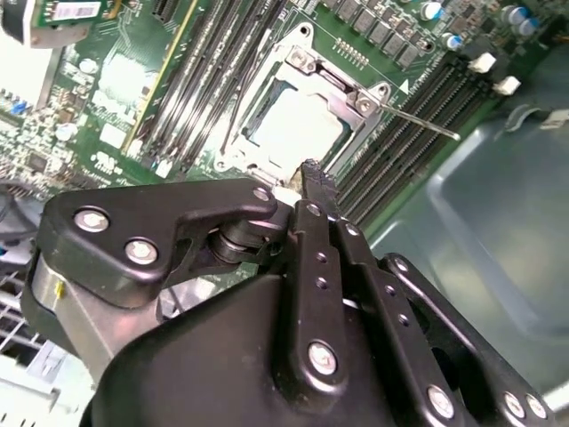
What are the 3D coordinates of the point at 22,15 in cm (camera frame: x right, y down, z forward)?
(-9.4, -7.1, 12.6)

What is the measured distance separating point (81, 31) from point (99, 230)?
0.466 feet

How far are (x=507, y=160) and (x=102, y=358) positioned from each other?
0.205 meters

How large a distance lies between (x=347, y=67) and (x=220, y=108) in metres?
0.077

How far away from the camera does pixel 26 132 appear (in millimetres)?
220

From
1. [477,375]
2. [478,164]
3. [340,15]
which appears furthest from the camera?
[478,164]

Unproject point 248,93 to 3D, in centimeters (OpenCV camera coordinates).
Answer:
(-2.0, -6.8, 20.5)

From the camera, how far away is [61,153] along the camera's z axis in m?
0.227

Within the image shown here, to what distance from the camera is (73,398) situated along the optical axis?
0.754 ft

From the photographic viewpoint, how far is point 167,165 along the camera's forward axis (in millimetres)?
213

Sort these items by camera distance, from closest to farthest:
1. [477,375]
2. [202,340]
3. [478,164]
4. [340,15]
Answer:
1. [202,340]
2. [477,375]
3. [340,15]
4. [478,164]

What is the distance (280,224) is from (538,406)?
7.9 centimetres

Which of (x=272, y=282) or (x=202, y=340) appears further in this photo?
(x=272, y=282)

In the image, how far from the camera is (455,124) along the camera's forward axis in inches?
8.42

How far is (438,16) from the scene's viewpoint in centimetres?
17.9

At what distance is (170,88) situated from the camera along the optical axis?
20.2 centimetres

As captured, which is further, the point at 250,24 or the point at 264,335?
the point at 250,24

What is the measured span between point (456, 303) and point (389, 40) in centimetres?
13.9

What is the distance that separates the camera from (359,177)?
0.233m

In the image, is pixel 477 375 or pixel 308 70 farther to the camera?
pixel 308 70

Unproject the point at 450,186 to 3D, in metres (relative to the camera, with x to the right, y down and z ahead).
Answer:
(0.103, -0.016, 0.217)

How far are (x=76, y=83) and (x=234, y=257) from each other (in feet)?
0.553

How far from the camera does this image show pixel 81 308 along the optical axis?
0.219 ft
